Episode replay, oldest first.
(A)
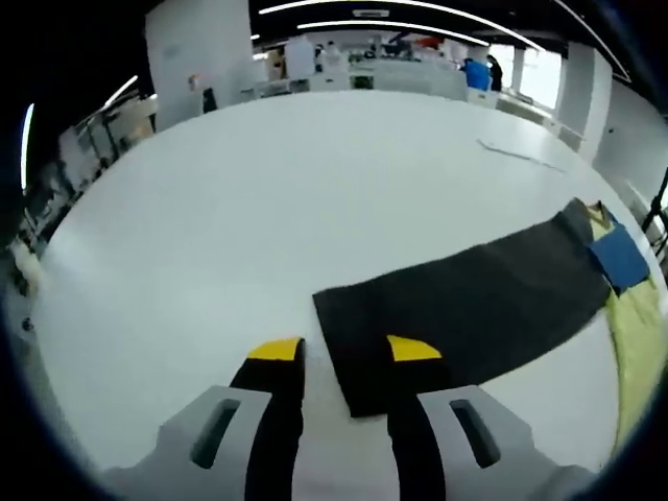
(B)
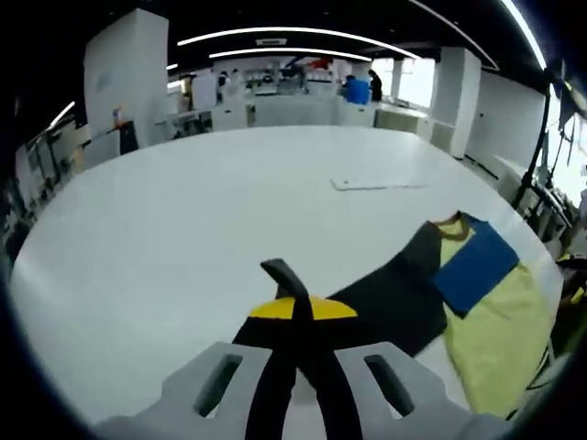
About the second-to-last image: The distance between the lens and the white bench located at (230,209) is 0.224 m.
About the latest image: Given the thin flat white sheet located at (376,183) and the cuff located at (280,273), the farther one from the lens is the thin flat white sheet.
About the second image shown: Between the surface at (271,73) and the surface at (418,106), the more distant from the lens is the surface at (271,73).
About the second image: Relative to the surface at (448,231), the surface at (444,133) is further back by 2.555 m.
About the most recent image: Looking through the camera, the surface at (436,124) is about 2.389 m away.
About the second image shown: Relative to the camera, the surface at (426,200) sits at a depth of 0.409 m.
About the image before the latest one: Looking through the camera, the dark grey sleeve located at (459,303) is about 0.138 m away.
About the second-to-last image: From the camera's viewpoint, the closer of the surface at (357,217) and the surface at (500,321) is the surface at (500,321).
